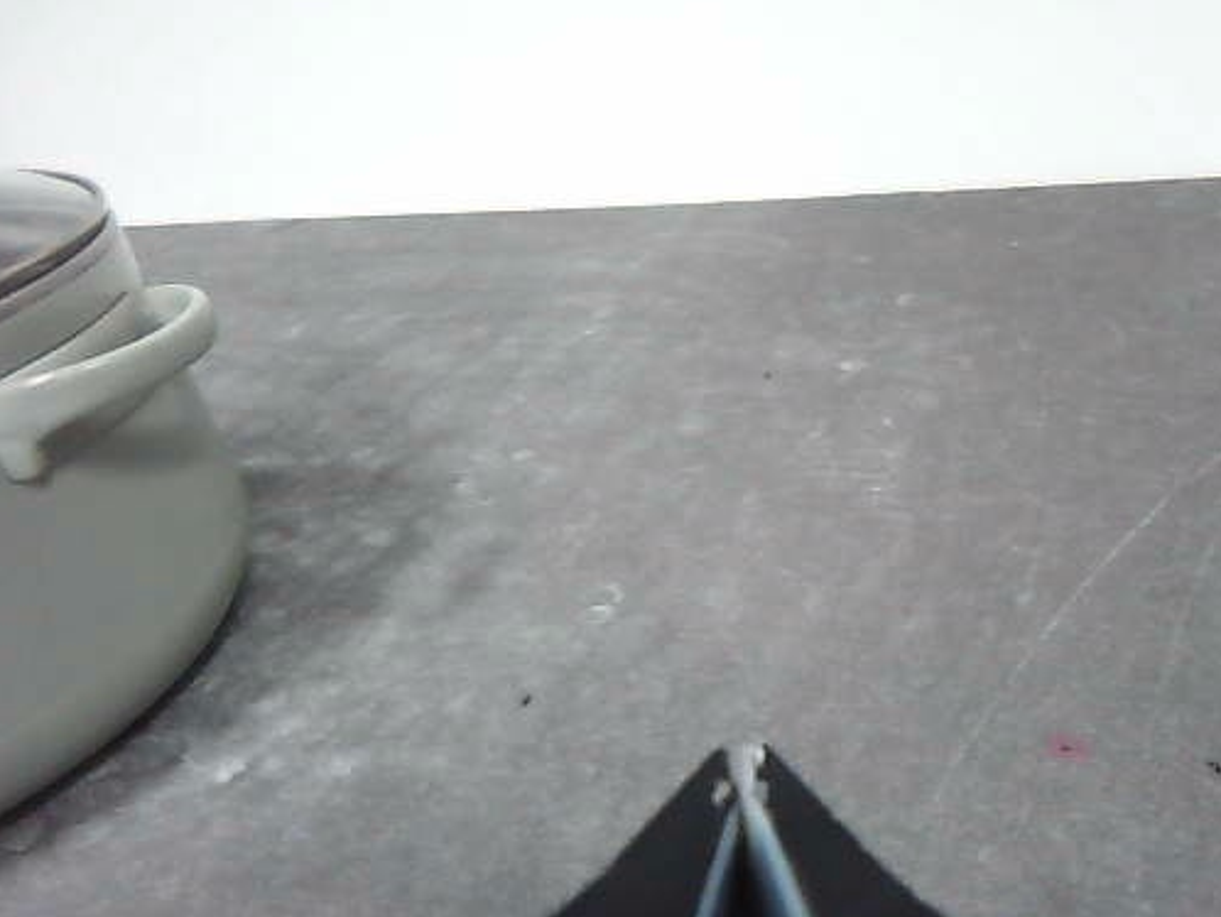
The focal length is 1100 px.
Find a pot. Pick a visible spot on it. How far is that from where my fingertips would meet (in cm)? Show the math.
Where the fingertips would meet: at (741, 776), depth ≈ 13.4 cm
Pot: at (62, 543), depth ≈ 29.0 cm
Forward = object depth - fingertip depth = 29.0 - 13.4 = 15.6 cm
Right of the fingertips ≈ -17.7 cm
Down from the fingertips ≈ -3.1 cm
Straight-line distance = √(forward² + right² + down²) = √(15.6² + (-17.7)² + (-3.1)²) = 23.8 cm
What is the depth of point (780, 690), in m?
0.331
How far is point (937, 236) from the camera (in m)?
0.663
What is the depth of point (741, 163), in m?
0.764
